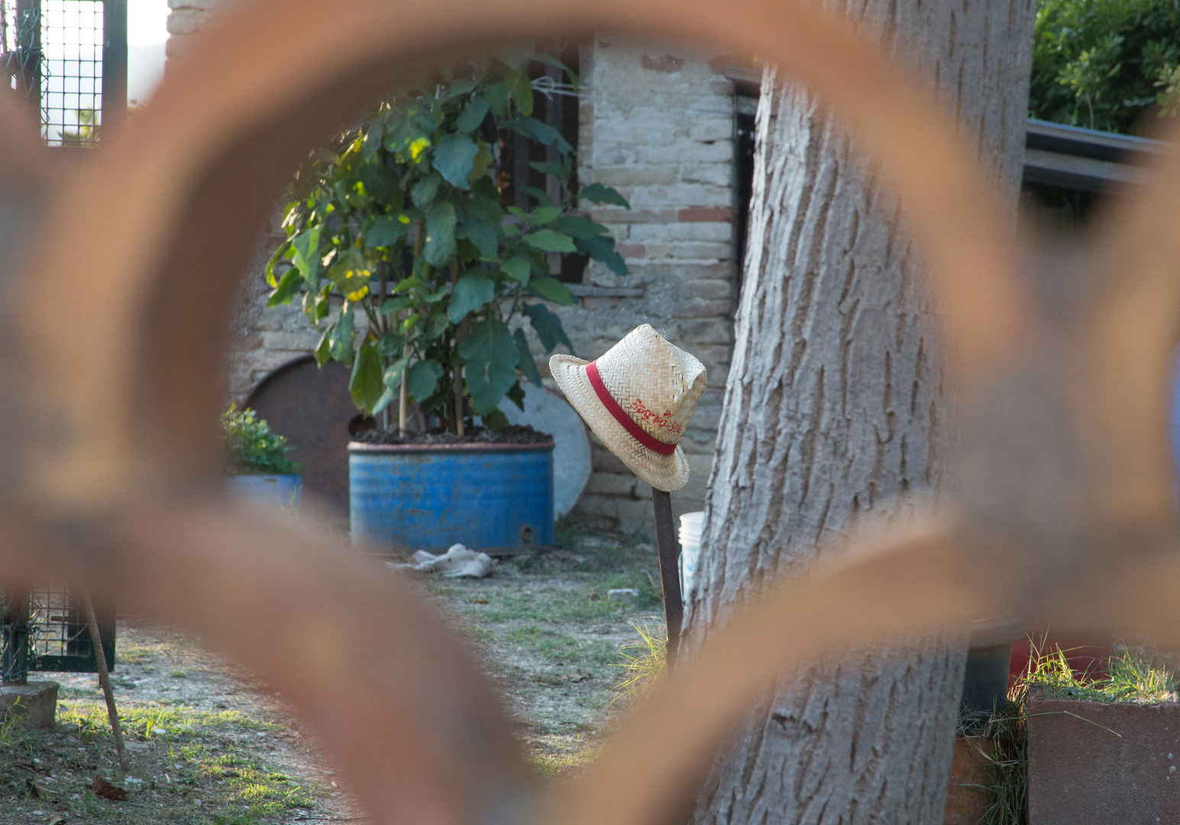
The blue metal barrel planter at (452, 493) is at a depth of 427 cm.
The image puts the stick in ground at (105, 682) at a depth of 265 cm.
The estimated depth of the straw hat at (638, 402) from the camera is 252 cm.
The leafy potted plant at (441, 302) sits 441 cm from the camera.
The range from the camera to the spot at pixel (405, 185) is 441 cm.
